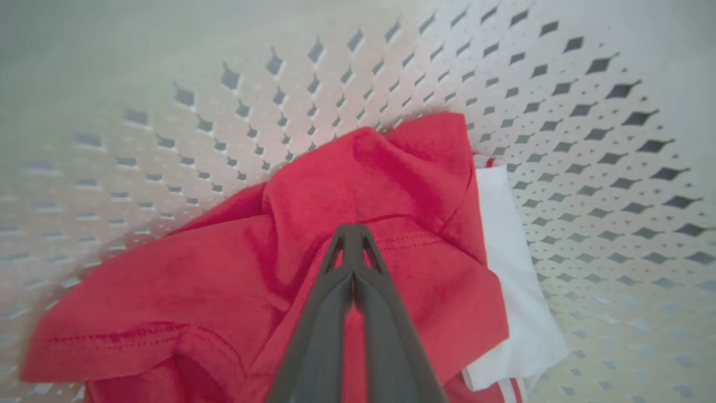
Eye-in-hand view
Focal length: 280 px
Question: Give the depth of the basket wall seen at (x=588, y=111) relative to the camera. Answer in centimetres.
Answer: 8.9 cm

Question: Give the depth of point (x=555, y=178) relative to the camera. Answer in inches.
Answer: 4.4 in

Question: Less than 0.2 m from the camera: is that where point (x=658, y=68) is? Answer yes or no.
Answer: Yes

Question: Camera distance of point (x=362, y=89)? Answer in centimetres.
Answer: 11.0 cm

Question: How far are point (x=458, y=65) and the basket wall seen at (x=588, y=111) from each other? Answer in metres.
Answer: 0.046 m

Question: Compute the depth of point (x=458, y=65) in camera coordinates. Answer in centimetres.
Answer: 10.2 cm

